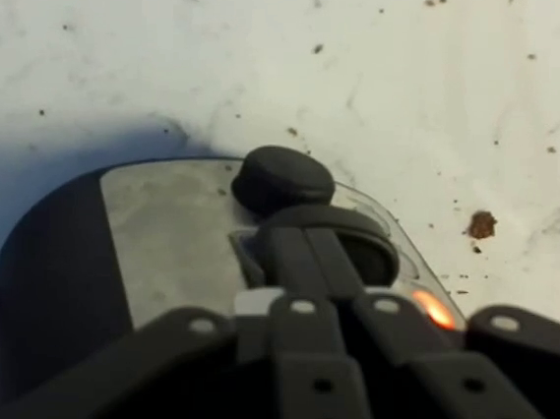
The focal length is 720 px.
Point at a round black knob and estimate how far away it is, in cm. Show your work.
Position in the image: (281, 180)
Endpoints: (231, 189), (326, 167)
Apparent size = √((326 - 231)² + (189 - 167)²) = 98 px
True size ≈ 2.9 cm
Distance from the camera = focal length · true size / apparent size = 720 · 2.9 / 98 = 21.3 cm
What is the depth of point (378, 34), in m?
0.228
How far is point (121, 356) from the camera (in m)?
0.112
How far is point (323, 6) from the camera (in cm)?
22.0
